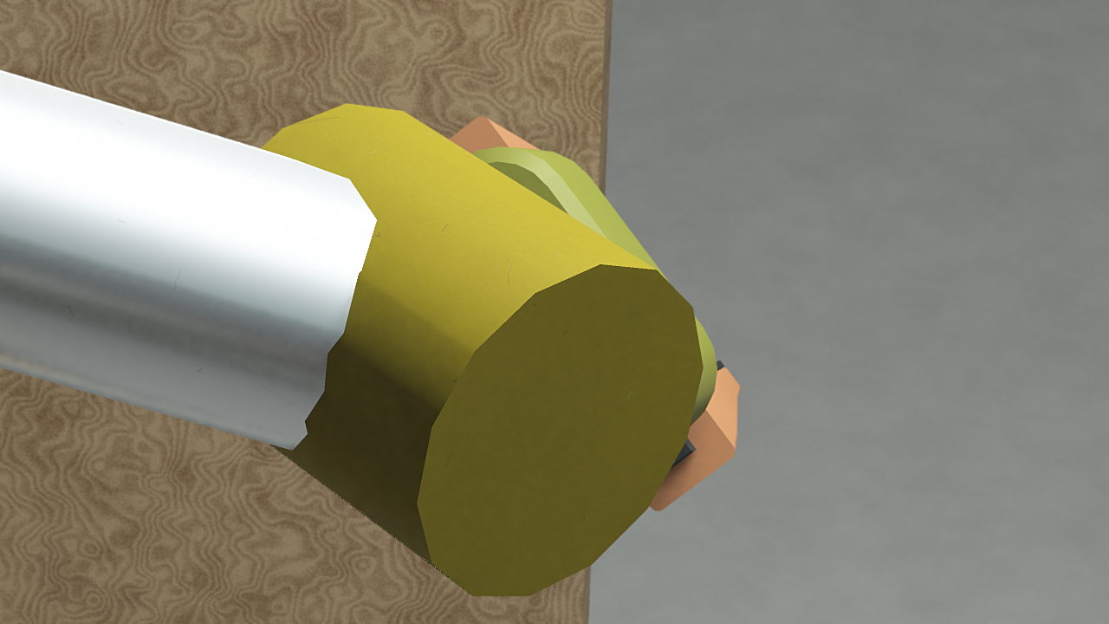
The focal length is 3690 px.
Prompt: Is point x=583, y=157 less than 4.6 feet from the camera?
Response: No.

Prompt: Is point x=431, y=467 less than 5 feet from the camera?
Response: Yes.

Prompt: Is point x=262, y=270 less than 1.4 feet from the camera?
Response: No.

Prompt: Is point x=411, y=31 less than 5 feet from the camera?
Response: No.

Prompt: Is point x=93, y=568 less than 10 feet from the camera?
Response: Yes.

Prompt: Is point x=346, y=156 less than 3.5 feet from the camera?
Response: Yes.

